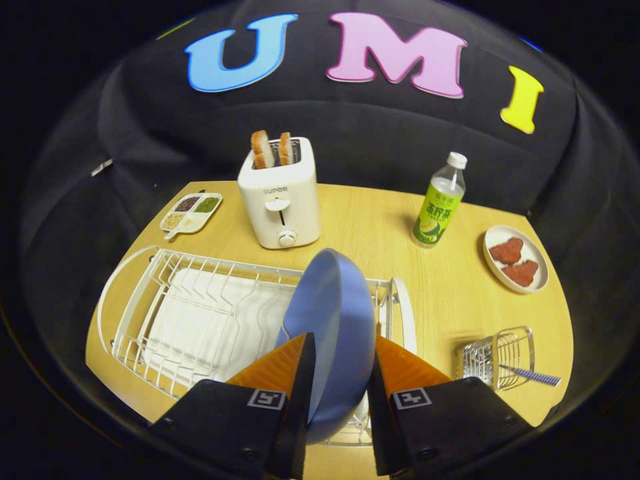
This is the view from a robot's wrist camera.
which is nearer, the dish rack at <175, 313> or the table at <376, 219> the dish rack
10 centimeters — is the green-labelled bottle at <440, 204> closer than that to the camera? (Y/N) N
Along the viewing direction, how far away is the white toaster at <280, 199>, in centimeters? 30.2 centimeters
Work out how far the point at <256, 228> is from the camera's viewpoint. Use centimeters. 35.4 centimeters
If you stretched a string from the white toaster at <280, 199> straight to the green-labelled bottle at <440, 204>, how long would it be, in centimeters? 24.4 centimeters
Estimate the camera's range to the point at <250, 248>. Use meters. 0.399 meters
